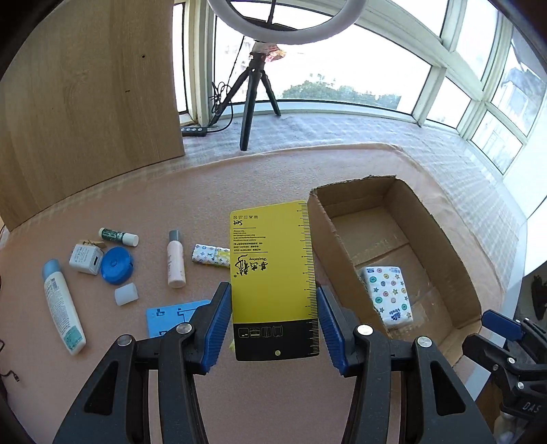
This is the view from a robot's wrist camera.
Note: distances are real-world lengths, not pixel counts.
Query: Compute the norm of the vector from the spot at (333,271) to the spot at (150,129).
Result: About 365 millimetres, straight-line.
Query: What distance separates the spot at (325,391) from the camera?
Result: 168 millimetres or so.
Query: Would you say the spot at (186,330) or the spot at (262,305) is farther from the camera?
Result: The spot at (262,305), it's more distant.
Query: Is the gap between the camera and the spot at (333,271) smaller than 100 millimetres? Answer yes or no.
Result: no
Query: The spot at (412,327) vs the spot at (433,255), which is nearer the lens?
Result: The spot at (412,327), I think.
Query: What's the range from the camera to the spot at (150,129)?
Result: The camera is 288 millimetres from the spot at (150,129).
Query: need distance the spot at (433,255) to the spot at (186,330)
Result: Around 319 millimetres.
